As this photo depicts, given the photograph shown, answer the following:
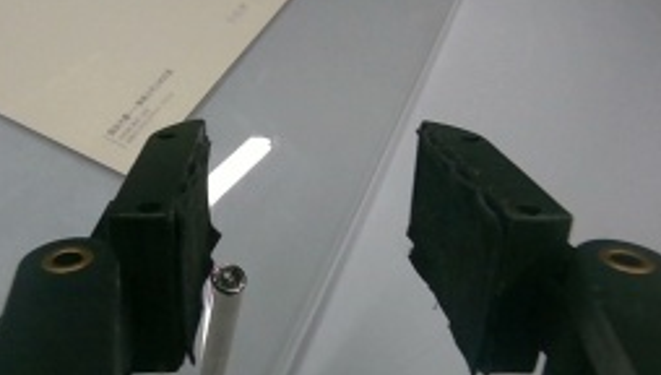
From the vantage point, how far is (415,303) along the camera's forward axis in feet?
0.58

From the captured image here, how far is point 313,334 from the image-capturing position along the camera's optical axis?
164 millimetres

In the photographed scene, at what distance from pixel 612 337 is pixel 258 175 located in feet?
0.47

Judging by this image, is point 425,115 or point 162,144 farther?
point 425,115

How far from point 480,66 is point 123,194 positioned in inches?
8.22

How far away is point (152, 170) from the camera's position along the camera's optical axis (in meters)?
0.09

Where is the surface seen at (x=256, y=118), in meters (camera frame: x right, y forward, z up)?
(-0.028, 0.212, 0.026)

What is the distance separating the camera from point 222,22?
0.24 meters

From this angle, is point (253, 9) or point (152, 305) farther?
point (253, 9)

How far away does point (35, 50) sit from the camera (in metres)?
0.21

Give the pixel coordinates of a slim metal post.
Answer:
(214, 339)

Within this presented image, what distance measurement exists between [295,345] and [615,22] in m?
0.25

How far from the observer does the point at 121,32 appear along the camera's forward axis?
0.23 meters

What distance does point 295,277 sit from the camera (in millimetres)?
174

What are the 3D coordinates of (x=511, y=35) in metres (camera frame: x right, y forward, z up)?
(0.085, 0.278, 0.072)

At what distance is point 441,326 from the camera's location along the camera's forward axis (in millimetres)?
174

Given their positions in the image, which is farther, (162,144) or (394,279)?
(394,279)

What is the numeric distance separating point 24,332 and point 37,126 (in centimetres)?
15.3
